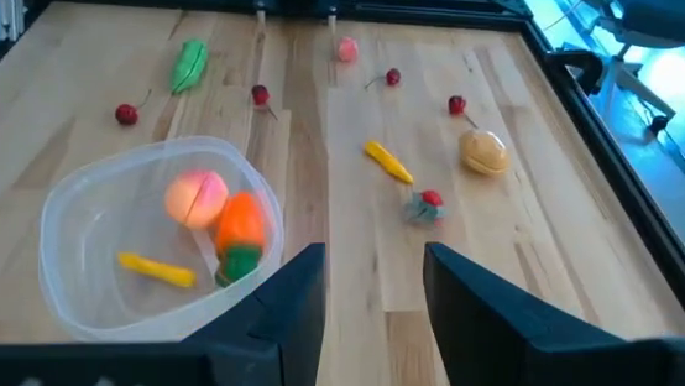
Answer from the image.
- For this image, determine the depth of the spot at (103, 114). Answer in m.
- Maybe 0.446 m.
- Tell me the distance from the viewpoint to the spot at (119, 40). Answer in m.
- Approximately 0.538 m.
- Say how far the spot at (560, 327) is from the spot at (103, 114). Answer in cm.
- It comes to 50.1 cm.
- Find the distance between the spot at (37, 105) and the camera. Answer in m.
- 0.445 m or so.
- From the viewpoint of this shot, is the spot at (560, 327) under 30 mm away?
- no
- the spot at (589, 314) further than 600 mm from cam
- no
